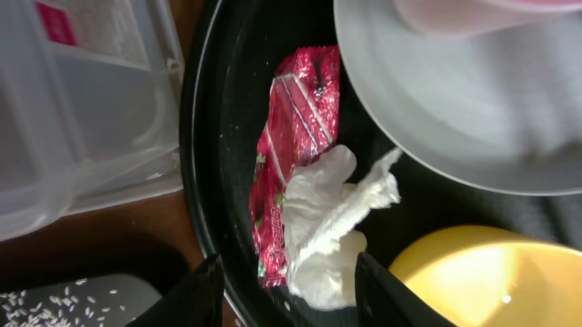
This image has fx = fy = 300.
* **wrist image vertical delta from the gripper axis to the red wrapper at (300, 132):** Up by 0.02 m
* **sideways and up-down fingertip shift to the shallow black tray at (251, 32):** Left by 0.02 m / up by 0.07 m
* **the shallow black tray depth along approach from the fingertips:** 0.11 m
* **L/R of the white tissue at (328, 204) w.r.t. gripper:** Right
* **distance camera to the red wrapper:** 0.16 m
